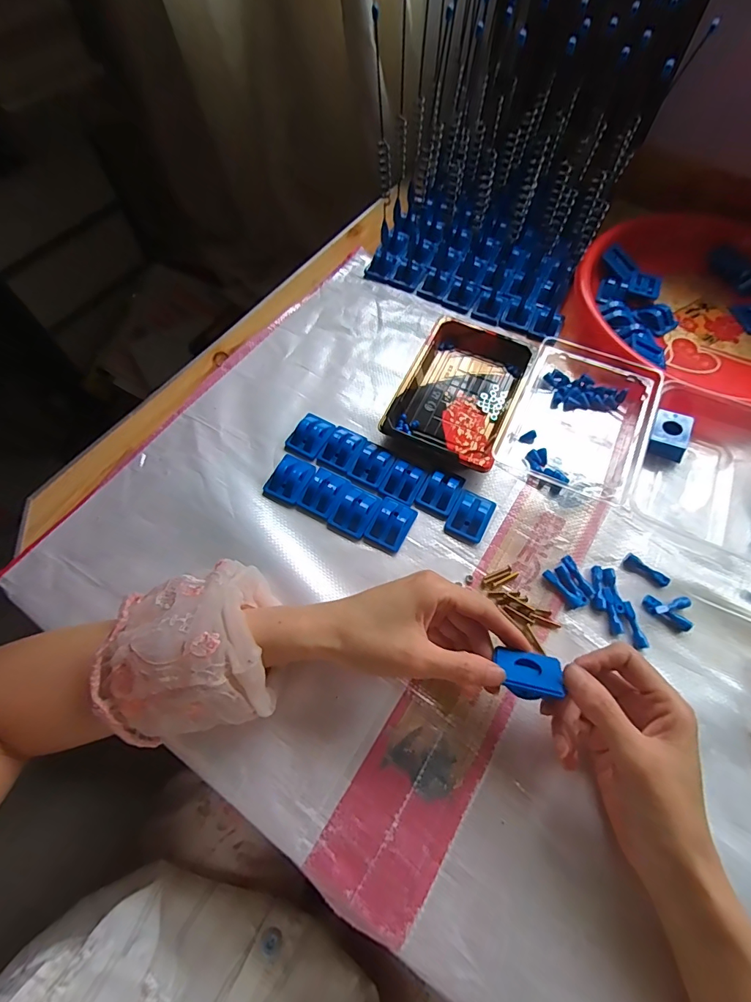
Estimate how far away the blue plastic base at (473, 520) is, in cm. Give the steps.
Opposite edges: (479, 496), (459, 540)
True size ~ 4.3 cm
Size in the image = sqrt((479 - 459)**2 + (540 - 496)**2) = 48 px
Focal length ~ 430 px
Distance = focal length * true size / size in the image = 430 * 4.3 / 48 = 38.5 cm
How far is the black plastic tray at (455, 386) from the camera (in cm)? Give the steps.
Opposite edges: (497, 332), (448, 465)
True size ~ 14.2 cm
Size in the image = sqrt((497 - 448)**2 + (465 - 332)**2) = 142 px
Distance = focal length * true size / size in the image = 430 * 14.2 / 142 = 43.0 cm
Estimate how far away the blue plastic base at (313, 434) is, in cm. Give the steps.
Opposite edges: (322, 418), (297, 456)
True size ~ 4.4 cm
Size in the image = sqrt((322 - 297)**2 + (456 - 418)**2) = 45 px
Distance = focal length * true size / size in the image = 430 * 4.4 / 45 = 42.0 cm
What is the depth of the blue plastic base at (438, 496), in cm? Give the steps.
Opposite edges: (449, 474), (429, 514)
True size ~ 4.1 cm
Size in the image = sqrt((449 - 429)**2 + (514 - 474)**2) = 45 px
Distance = focal length * true size / size in the image = 430 * 4.1 / 45 = 39.2 cm
